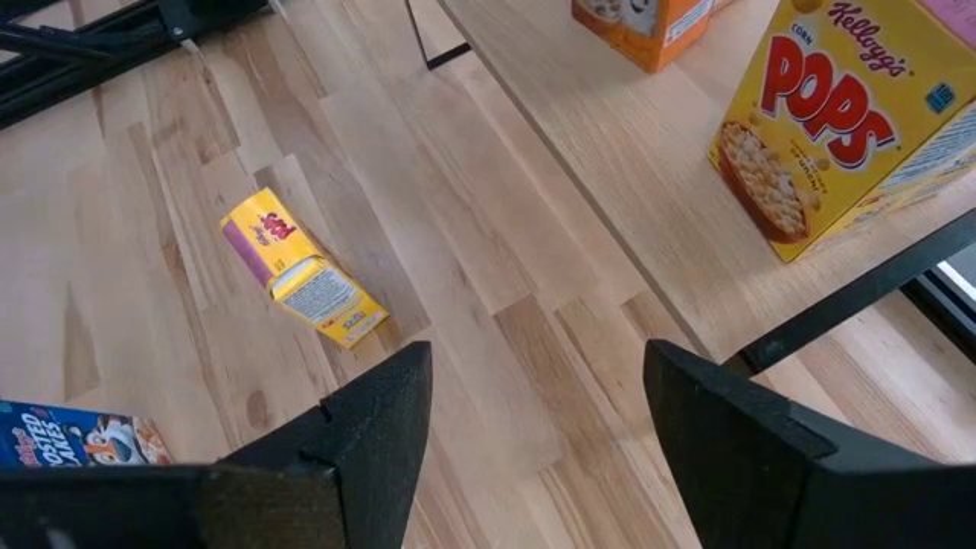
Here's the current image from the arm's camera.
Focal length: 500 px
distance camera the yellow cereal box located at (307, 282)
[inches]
Roughly 11.8 inches.

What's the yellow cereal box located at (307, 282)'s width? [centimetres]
I'd say 3.9 centimetres.

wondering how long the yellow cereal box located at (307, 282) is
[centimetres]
I'd say 13.4 centimetres.

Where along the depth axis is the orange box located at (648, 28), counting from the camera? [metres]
Depth: 0.268 metres.

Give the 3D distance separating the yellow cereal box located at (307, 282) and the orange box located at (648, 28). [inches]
Approximately 9.6 inches.

